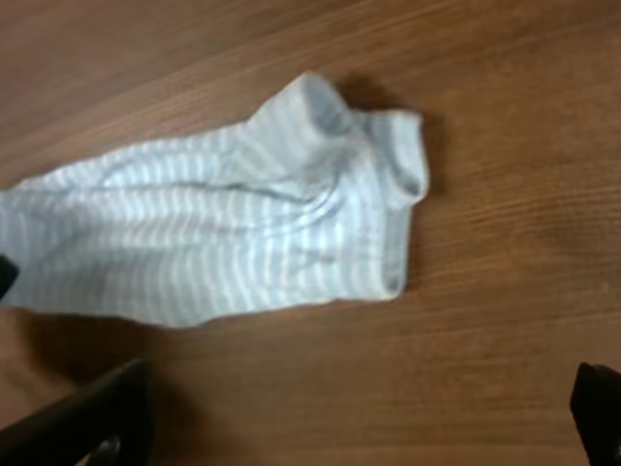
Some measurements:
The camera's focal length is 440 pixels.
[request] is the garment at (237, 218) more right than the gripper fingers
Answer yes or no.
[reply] No.
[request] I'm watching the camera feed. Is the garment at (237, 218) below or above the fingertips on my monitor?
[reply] Above.
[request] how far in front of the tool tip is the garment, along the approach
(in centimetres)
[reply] 14.5cm.
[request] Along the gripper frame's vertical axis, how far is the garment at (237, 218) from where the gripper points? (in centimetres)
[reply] 2.5cm down.
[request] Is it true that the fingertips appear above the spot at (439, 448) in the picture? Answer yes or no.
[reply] Yes.
